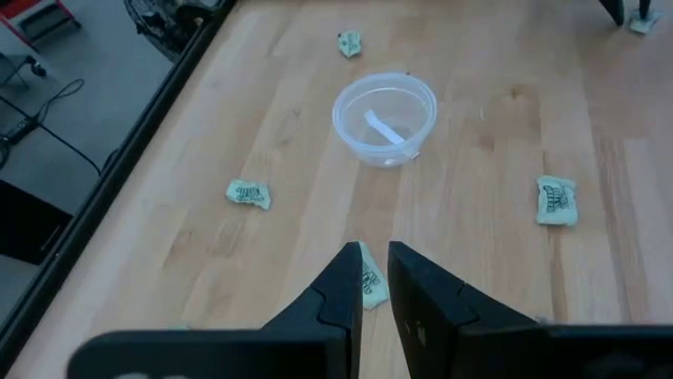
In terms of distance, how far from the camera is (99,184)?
1.374ft

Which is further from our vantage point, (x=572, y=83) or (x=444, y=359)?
(x=572, y=83)

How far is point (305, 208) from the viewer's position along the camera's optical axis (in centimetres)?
36.6

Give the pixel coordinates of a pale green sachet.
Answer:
[369,283]

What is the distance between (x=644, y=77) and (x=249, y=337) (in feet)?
1.654

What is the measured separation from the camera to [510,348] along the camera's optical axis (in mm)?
43

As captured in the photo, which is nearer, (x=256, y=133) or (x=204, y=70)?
(x=256, y=133)

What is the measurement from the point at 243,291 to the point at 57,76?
2879 millimetres

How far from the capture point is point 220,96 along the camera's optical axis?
0.490m

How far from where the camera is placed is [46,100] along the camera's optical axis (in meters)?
2.202

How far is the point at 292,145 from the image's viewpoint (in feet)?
1.363

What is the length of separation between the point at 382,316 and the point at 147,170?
13.78 inches

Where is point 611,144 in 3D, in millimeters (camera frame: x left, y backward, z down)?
(-274, -339, -49)

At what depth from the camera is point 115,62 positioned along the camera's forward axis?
2275 millimetres

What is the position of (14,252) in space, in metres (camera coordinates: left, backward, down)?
(1.281, -1.328, 0.232)

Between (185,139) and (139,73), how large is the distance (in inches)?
83.86

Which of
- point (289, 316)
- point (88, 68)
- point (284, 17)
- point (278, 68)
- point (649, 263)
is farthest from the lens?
point (88, 68)

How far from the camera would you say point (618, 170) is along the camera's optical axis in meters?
0.324
